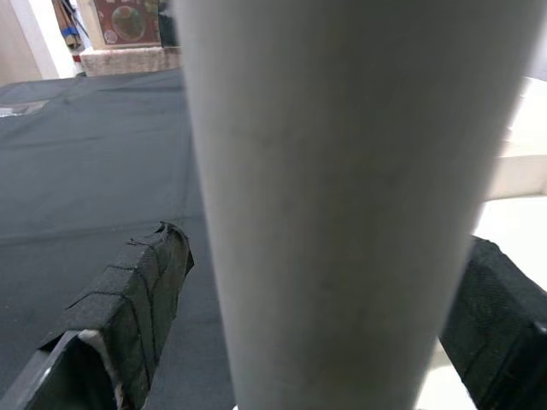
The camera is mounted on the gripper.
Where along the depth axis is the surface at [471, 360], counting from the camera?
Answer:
74mm
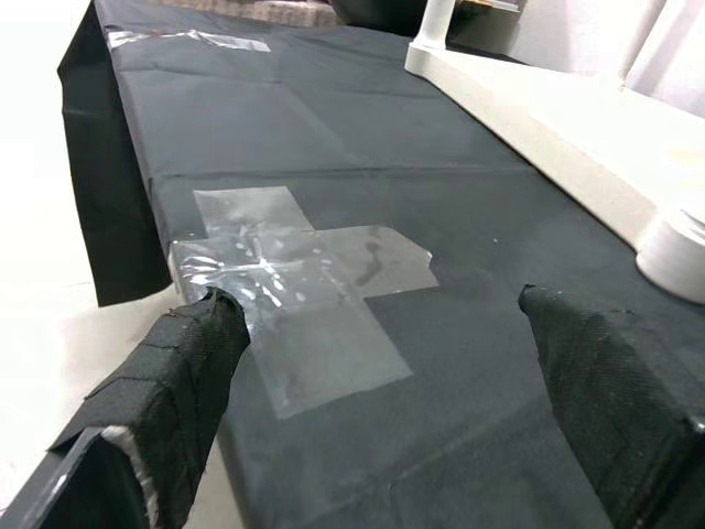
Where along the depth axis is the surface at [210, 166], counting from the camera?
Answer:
289mm
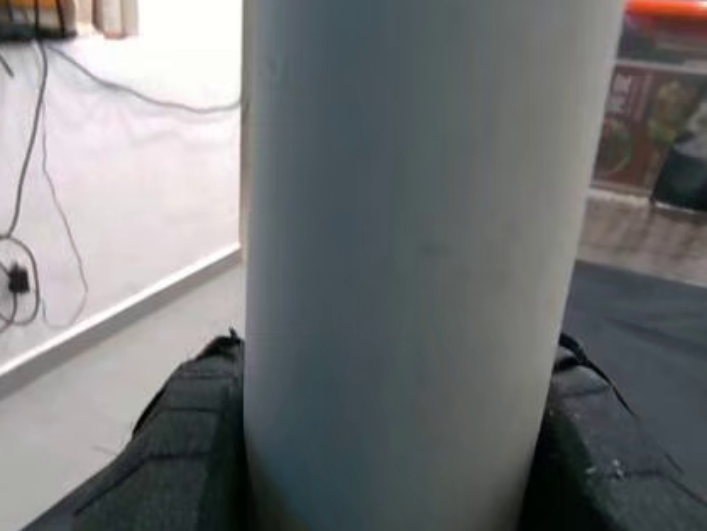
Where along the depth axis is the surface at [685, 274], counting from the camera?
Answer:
1022mm
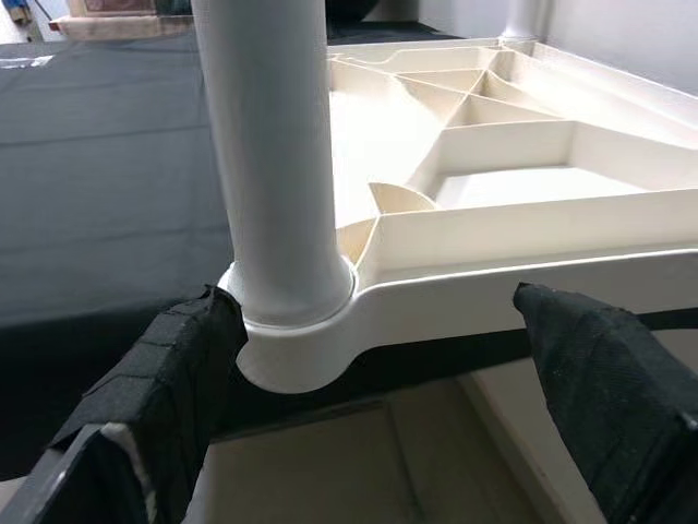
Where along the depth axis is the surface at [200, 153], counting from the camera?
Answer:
379mm
